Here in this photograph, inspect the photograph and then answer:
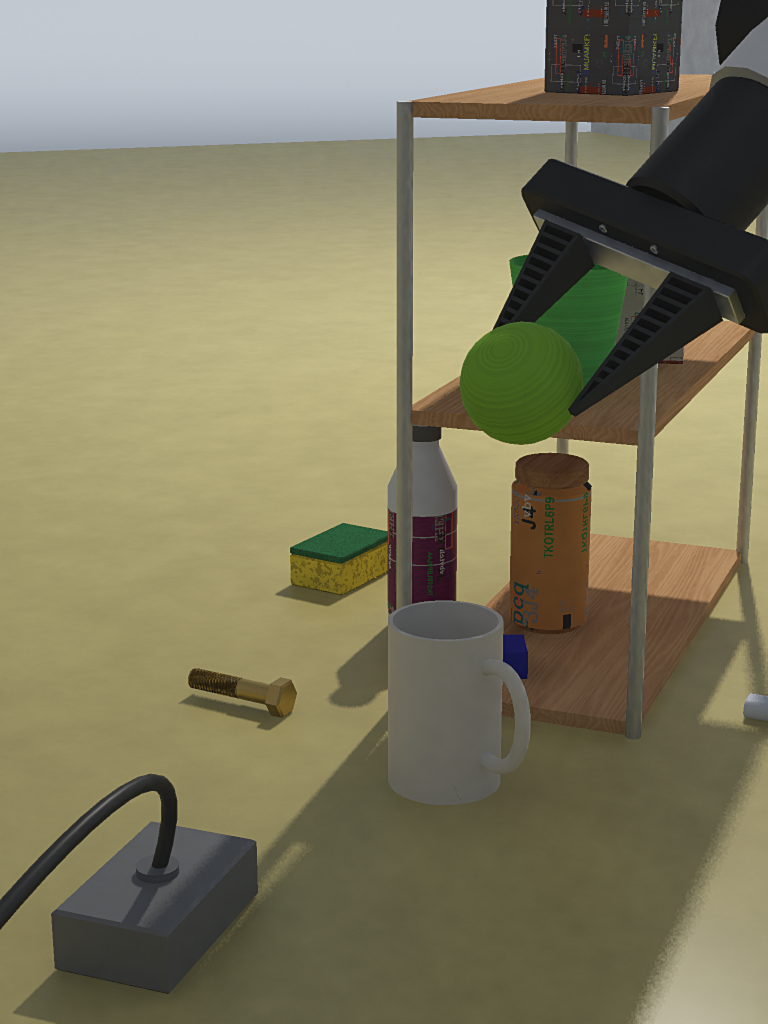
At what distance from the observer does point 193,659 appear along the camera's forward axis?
1.37 meters

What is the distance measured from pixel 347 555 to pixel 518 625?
184mm

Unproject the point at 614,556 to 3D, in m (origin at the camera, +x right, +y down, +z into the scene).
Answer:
(0.211, 0.041, 1.579)

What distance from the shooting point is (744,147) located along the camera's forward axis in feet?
2.80

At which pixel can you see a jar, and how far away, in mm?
[550, 543], 1362 mm

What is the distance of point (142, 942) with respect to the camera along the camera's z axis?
909 millimetres

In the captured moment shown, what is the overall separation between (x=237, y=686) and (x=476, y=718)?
0.23 meters

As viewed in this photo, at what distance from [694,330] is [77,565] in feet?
2.89

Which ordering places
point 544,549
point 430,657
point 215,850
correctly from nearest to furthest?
point 215,850, point 430,657, point 544,549

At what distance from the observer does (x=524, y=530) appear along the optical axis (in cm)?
136.9

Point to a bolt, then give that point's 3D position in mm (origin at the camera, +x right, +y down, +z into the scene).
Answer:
[247,690], at (-100, 131, 1268)

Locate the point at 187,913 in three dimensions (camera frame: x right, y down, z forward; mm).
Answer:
(-105, 215, 925)

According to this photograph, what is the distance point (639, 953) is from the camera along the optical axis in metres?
0.95

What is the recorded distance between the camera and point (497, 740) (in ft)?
3.72

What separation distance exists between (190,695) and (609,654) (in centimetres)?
32.7

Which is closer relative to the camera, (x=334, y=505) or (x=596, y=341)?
(x=596, y=341)

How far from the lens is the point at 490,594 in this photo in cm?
151.2

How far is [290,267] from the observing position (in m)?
3.26

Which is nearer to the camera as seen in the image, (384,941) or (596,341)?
(384,941)
